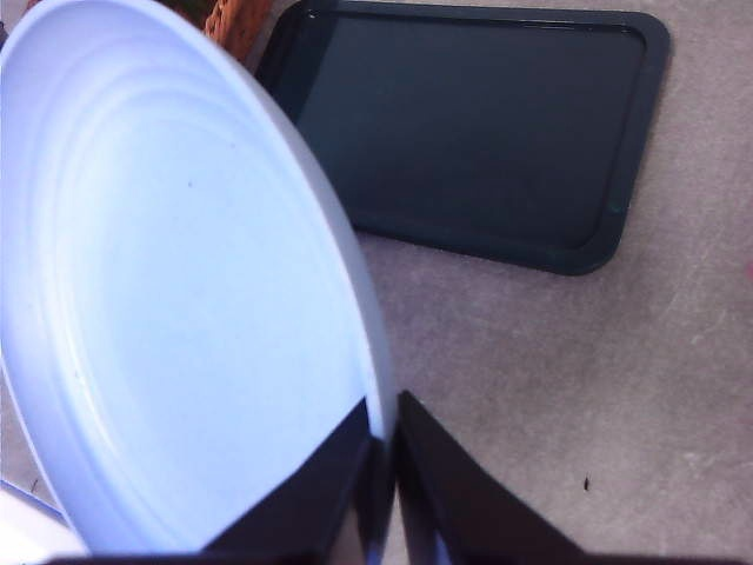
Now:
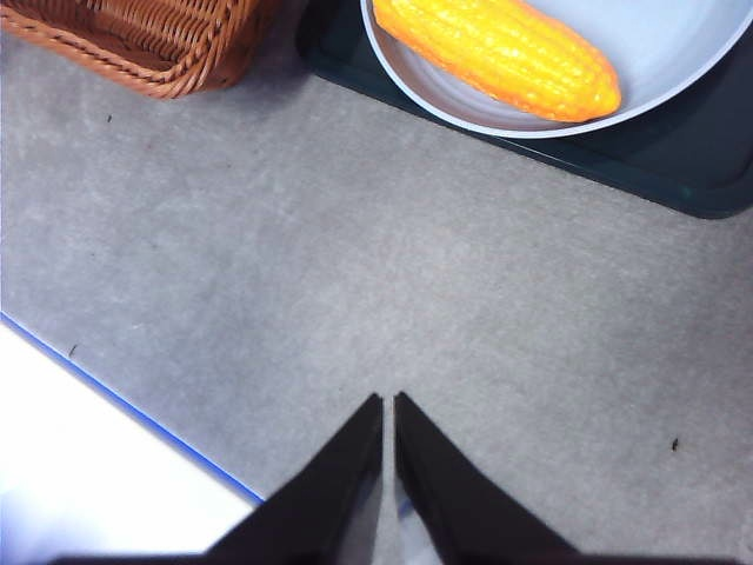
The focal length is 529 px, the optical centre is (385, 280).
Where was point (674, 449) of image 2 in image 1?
[586, 488]
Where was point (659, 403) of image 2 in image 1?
[565, 446]
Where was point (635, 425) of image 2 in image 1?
[549, 471]
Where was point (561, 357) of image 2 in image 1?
[475, 417]
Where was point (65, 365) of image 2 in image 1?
[27, 500]
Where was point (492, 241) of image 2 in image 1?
[402, 322]
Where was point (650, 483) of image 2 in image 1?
[570, 525]
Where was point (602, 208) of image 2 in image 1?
[489, 280]
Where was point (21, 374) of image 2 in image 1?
out of view
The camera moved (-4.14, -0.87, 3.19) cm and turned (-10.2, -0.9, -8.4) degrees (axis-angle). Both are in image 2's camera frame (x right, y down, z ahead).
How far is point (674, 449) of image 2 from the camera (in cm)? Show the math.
Match in image 1: (586, 488)
Lens distortion: small
With the camera's turn undone = (586, 488) rotated by (10.2, 0.9, 8.4) degrees = (560, 412)
Parallax in x = 560 − 674 = -114 px
Pixels from centre = 560 − 385 = 175 px
Depth = (focal length × move right − pixels from centre × move ahead) / parallax = (529 × (-4.14) − 175 × 3.19) / (-114) = (-2190.06 − 558.25) / (-114) = -2748.31 / (-114) = 24.1 cm
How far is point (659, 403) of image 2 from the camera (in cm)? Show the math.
Match in image 1: (565, 446)
Lens distortion: small
With the camera's turn undone = (565, 446) rotated by (10.2, 0.9, 8.4) degrees = (548, 372)
Parallax in x = 548 − 659 = -111 px
Pixels from centre = 548 − 385 = 163 px
Depth = (focal length × move right − pixels from centre × move ahead) / parallax = (529 × (-4.14) − 163 × 3.19) / (-111) = (-2190.06 − 519.97) / (-111) = -2710.03 / (-111) = 24.4 cm
